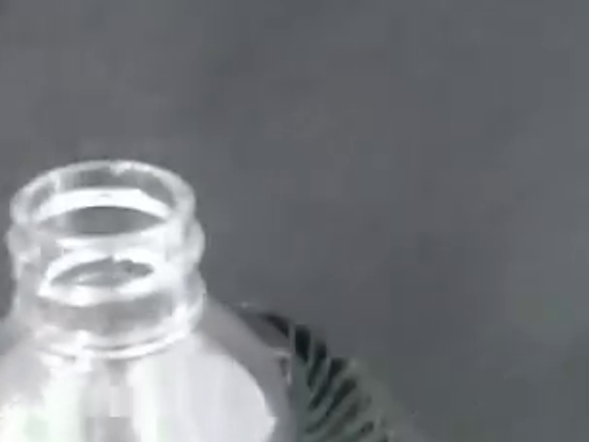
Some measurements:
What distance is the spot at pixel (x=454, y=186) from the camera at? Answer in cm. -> Close to 20.5cm.
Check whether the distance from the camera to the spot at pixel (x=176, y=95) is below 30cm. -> yes
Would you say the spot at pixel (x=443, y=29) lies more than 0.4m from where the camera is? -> no
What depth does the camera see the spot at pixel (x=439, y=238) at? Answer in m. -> It's roughly 0.206m from the lens.
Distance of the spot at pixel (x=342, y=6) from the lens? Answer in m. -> 0.192m from the camera.
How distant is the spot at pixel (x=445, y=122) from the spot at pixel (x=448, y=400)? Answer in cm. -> Estimated: 6.5cm.
